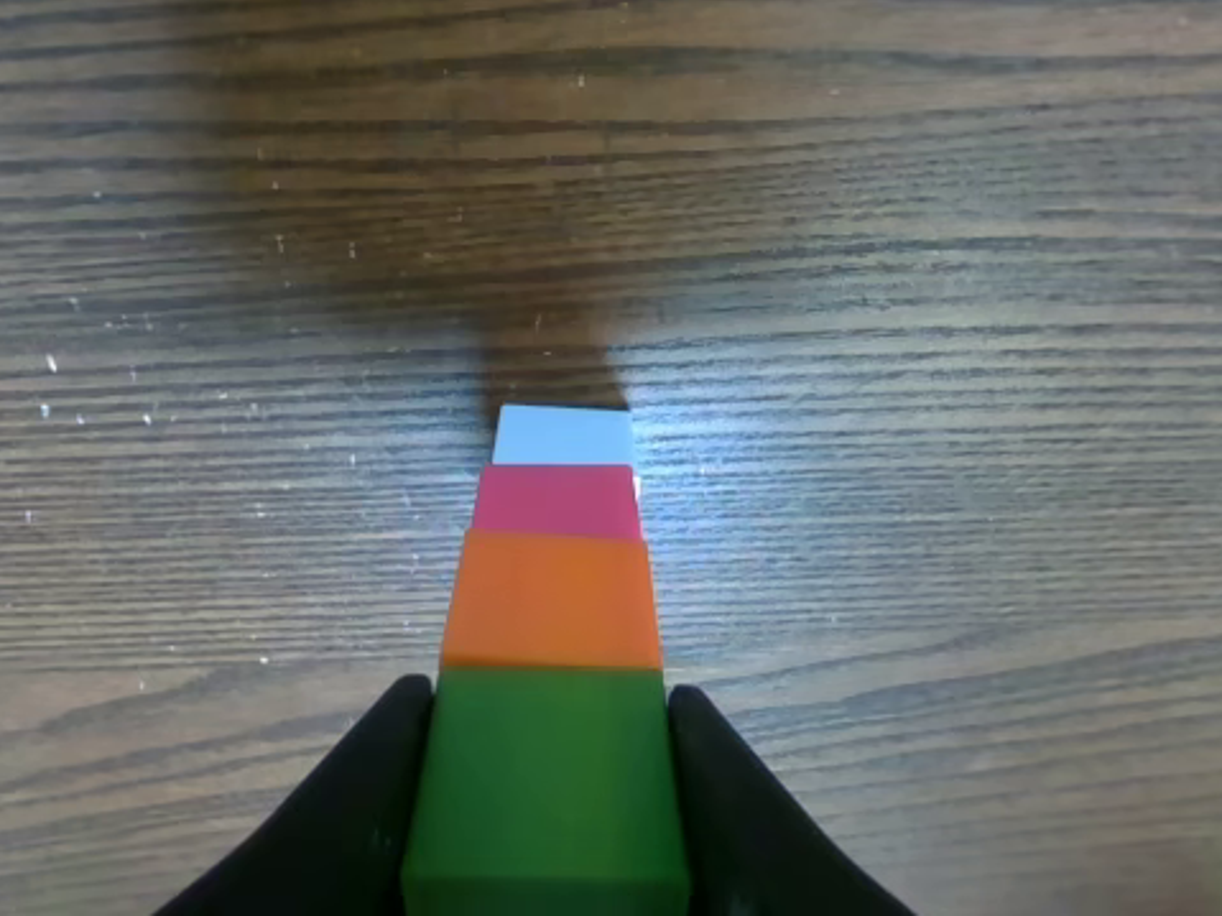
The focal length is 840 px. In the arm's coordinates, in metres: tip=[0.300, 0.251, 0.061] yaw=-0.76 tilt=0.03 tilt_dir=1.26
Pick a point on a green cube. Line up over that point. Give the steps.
Green cube: pixel (547, 815)
Going straight down, the gripper lands at: (556, 445)
Gap right in the image ≈ 0.000 m
Gap up in the image ≈ 0.010 m (as if seen from straight overhead; perspective puts the point's pixel below the landing spot)
Image right, in the arm's axes = (cos(yaw), sin(yaw)) = (cos(-0.76), sin(-0.76)) = (0.725, -0.689)
Image up, in the arm's axes = (-sin(yaw), cos(yaw)) = (0.689, 0.725)
Move = gap right × image right + gap up × image up = 0.000 × (0.725, -0.689) + 0.010 × (0.689, 0.725) = (0.007, 0.007) m
New position = tip + move = (0.300, 0.251) + (0.007, 0.007) = (0.307, 0.258) m
Length of the move = √(0.007² + 0.007²) = 0.010 m
Lined up before moving (within 0.02 m)? 0.010 < 0.02, so yes
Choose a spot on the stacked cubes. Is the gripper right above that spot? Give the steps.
Stacked cubes: pixel (547, 611)
Going straight down, the gripper lands at: (556, 445)
Gap right in the image ≈ 0.000 m
Gap up in the image ≈ 0.011 m (as if seen from straight overhead; perspective puts the point's pixel below the landing spot)
Image right, in the arm's axes = (cos(yaw), sin(yaw)) = (cos(-0.76), sin(-0.76)) = (0.725, -0.689)
Image up, in the arm's axes = (-sin(yaw), cos(yaw)) = (0.689, 0.725)
Move = gap right × image right + gap up × image up = 0.000 × (0.725, -0.689) + 0.011 × (0.689, 0.725) = (0.008, 0.008) m
New position = tip + move = (0.300, 0.251) + (0.008, 0.008) = (0.308, 0.259) m
Length of the move = √(0.008² + 0.008²) = 0.011 m
Lined up (within 0.02 m)? 0.011 < 0.02, so yes
